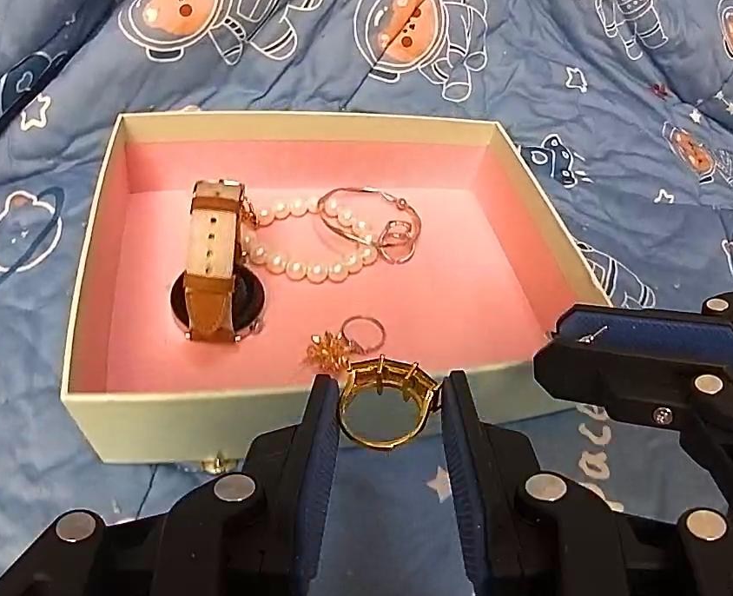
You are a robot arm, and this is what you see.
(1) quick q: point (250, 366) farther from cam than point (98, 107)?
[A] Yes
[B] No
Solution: B
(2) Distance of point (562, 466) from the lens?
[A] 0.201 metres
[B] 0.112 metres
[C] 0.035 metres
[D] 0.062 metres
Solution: A
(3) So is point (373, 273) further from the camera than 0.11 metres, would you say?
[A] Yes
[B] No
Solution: A
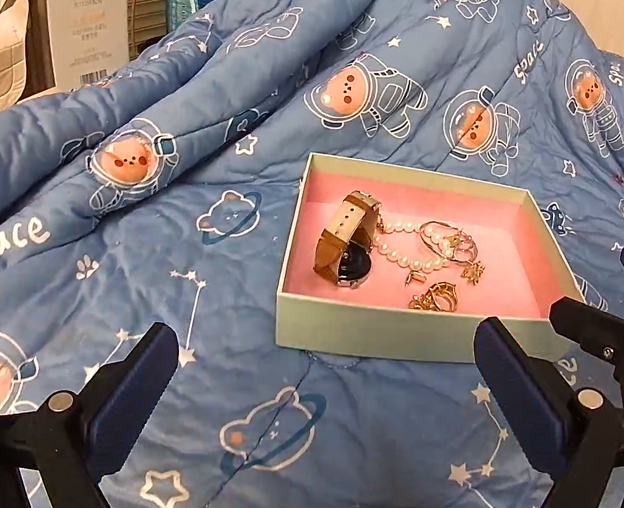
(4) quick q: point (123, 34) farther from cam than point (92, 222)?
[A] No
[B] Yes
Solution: B
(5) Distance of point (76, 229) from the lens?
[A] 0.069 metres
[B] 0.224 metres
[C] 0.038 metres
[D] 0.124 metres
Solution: B
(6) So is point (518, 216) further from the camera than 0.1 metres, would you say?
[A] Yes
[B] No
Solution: A
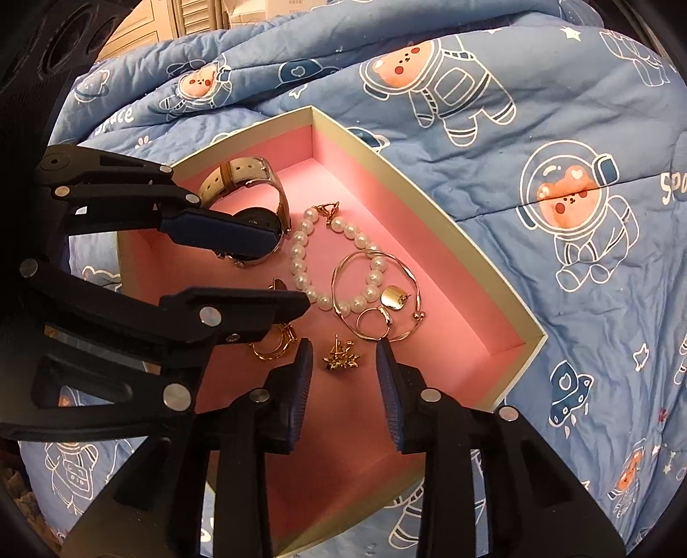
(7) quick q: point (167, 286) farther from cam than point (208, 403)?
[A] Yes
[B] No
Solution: A
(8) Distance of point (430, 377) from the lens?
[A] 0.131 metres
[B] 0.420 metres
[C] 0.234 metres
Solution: A
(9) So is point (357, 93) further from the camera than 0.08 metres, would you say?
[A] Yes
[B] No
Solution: A
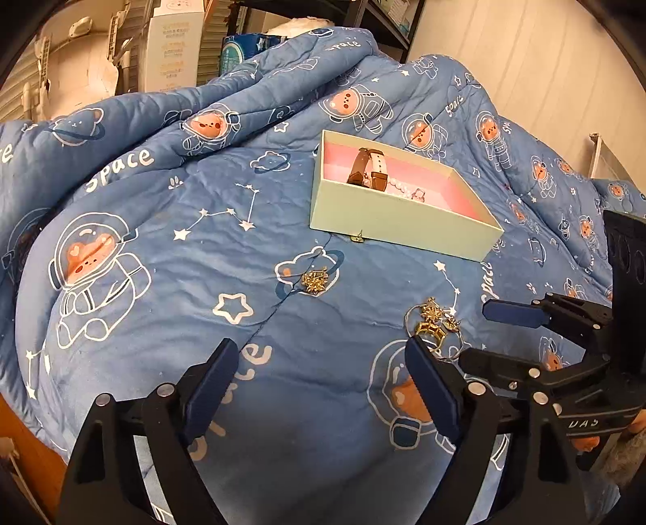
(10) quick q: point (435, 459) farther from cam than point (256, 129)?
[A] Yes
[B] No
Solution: B
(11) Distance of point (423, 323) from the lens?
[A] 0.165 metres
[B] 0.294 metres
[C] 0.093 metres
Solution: A
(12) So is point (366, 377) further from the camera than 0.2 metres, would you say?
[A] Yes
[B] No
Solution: B
